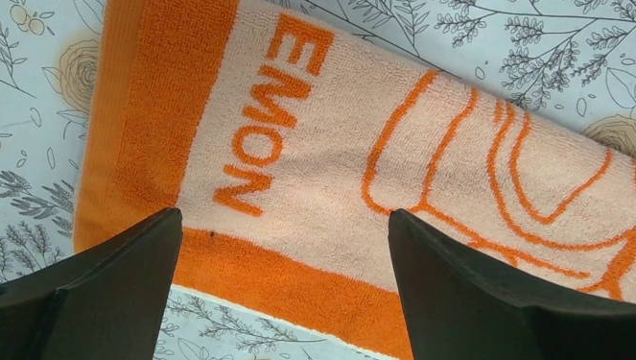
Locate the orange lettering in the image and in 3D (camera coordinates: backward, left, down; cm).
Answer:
(267, 113), at (-20.7, 2.6, -3.4)

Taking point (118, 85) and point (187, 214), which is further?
point (187, 214)

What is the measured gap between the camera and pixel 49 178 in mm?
234

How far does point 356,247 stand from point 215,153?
9.5cm

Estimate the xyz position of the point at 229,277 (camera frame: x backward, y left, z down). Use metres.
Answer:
(-0.245, 0.053, 0.058)

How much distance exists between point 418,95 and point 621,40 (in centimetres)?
10.3

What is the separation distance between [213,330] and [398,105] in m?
0.188

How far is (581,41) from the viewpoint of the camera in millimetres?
207

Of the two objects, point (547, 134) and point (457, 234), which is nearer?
point (547, 134)

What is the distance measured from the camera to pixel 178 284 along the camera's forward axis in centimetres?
25.0

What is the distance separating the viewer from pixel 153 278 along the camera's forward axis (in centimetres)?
11.8

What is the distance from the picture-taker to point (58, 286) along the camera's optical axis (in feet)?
0.251

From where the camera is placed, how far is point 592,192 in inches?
8.77

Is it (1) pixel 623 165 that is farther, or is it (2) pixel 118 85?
(1) pixel 623 165

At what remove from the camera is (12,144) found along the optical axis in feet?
0.744

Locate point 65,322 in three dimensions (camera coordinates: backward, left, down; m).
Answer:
(-0.072, 0.046, 0.026)

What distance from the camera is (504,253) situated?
238 mm

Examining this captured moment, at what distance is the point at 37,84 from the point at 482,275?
0.779 ft
